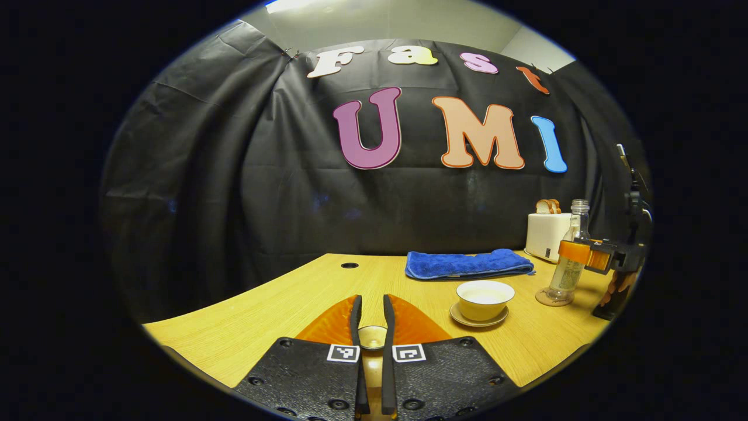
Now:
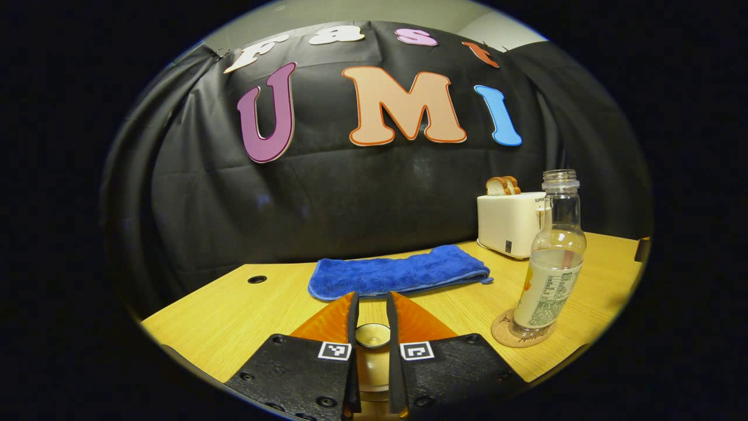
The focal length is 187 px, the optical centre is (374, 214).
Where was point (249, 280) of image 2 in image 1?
[342, 266]
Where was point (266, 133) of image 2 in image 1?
[368, 144]
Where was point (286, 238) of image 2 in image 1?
[375, 234]
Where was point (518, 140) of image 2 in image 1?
[564, 168]
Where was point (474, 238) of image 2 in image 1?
[522, 247]
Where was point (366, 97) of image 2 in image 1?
[452, 127]
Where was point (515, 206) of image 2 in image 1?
[555, 222]
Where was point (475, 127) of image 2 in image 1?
[531, 156]
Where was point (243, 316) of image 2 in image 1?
[355, 289]
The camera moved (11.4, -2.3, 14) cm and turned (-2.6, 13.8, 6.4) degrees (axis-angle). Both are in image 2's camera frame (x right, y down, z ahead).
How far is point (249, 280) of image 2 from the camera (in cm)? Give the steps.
Match in image 1: (342, 266)
Lens distortion: too large to triangulate
Estimated depth ≈ 37.6 cm
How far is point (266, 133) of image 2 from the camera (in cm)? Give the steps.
Match in image 1: (368, 144)
Lens distortion: too large to triangulate
Estimated depth ≈ 42.0 cm
